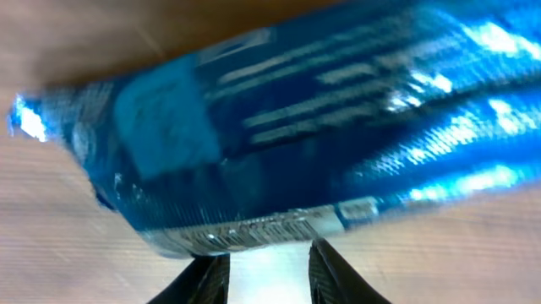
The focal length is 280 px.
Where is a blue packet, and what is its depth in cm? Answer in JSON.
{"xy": [327, 126], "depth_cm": 6.8}
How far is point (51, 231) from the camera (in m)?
0.104
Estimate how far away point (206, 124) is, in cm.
7.1
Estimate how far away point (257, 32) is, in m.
0.070
